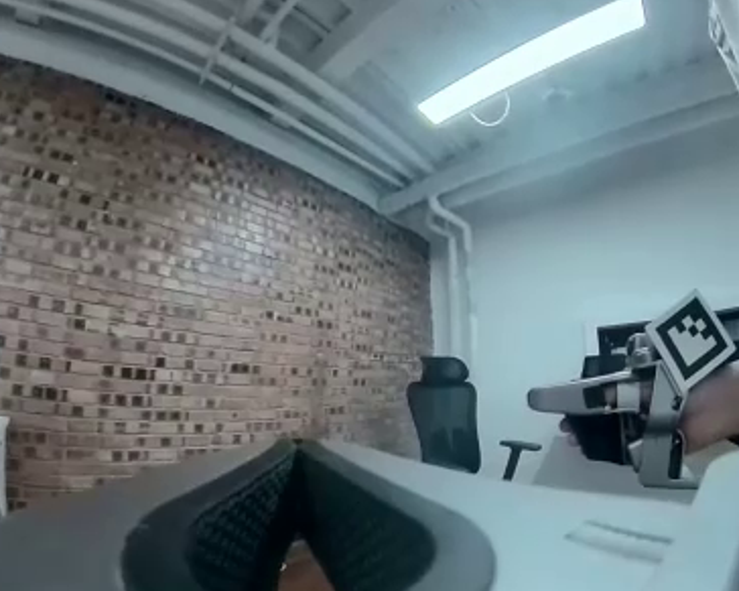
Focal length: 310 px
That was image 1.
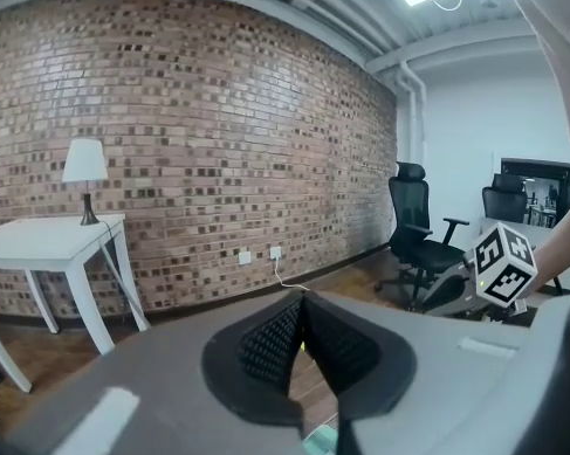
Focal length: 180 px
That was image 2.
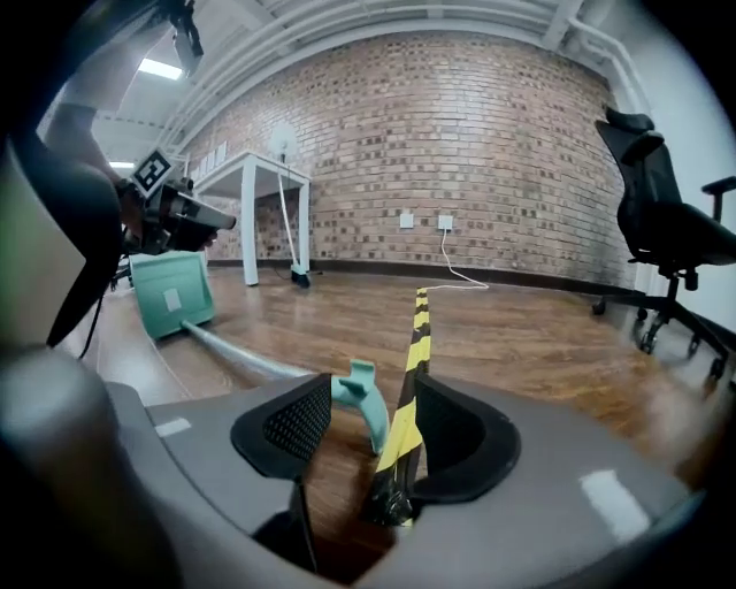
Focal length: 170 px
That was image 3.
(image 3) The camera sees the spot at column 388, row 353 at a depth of 0.3 m.
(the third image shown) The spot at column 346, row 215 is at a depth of 1.2 m.
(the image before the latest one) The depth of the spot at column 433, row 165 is 1.7 m.
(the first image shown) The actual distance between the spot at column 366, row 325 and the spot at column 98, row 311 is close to 1.7 m.
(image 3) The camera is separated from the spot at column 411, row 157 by 1.0 m.
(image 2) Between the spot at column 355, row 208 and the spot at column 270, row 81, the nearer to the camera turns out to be the spot at column 270, row 81.
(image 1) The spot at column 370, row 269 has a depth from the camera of 2.4 m.
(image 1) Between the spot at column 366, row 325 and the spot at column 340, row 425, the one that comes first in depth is the spot at column 340, row 425.
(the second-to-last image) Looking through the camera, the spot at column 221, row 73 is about 0.9 m away.
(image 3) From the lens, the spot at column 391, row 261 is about 1.2 m away.
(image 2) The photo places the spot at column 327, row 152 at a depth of 1.5 m.
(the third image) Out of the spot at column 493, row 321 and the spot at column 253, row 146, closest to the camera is the spot at column 493, row 321.
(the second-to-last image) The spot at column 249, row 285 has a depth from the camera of 1.4 m.
